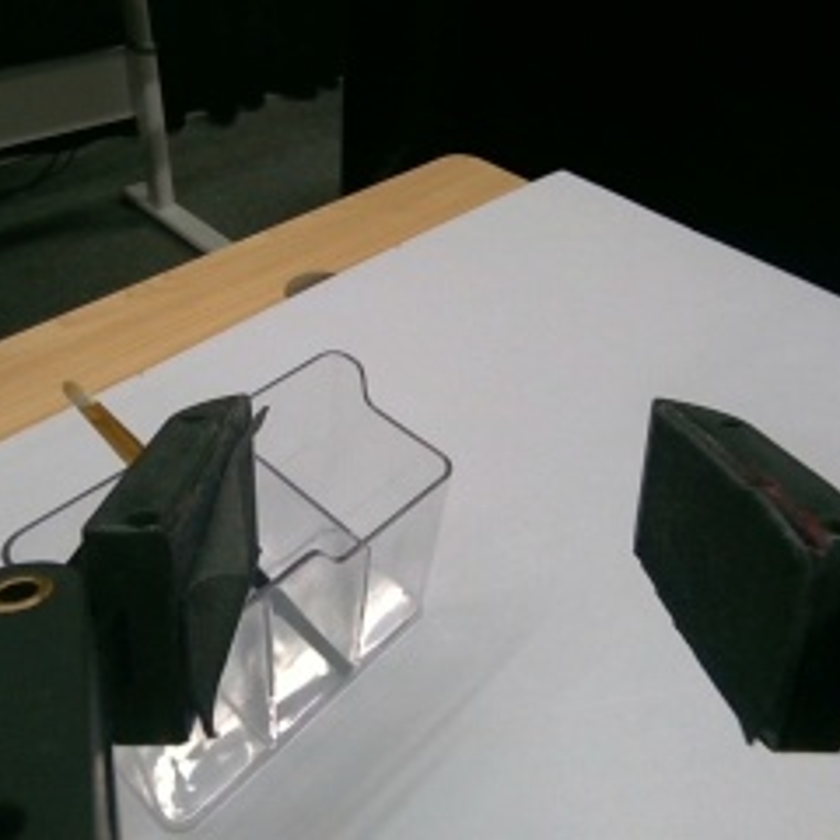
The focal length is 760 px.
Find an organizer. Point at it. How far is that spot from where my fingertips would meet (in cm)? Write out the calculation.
Where the fingertips would meet: at (439, 471), depth ≈ 11.4 cm
Organizer: at (351, 477), depth ≈ 29.3 cm
Ahead = object depth - fingertip depth = 29.3 - 11.4 = 17.9 cm
Right of the fingertips ≈ -1.9 cm
Down from the fingertips ≈ 1.4 cm
Straight-line distance = √(ahead² + right² + down²) = √(17.9² + (-1.9)² + 1.4²) = 18.1 cm
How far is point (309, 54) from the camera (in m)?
2.354
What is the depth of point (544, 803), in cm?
26.1
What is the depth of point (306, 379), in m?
0.265
